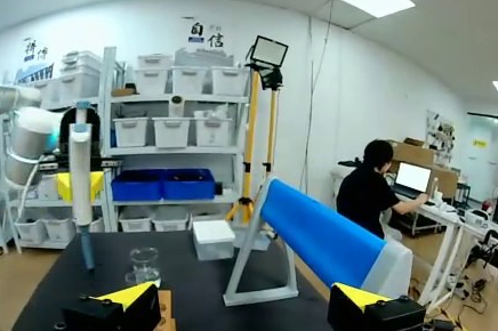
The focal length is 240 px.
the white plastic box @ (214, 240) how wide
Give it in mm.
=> 107 mm.
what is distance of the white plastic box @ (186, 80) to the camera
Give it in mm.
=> 1693 mm.
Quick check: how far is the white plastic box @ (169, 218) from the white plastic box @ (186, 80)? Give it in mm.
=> 1205 mm.
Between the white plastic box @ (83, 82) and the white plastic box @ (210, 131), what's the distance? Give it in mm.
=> 1187 mm.
